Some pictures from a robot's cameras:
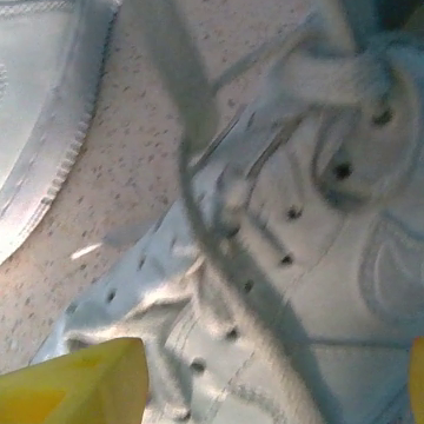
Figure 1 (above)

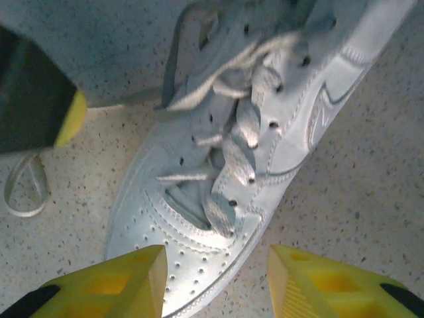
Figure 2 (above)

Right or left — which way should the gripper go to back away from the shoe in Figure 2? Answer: left
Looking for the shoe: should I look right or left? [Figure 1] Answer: right
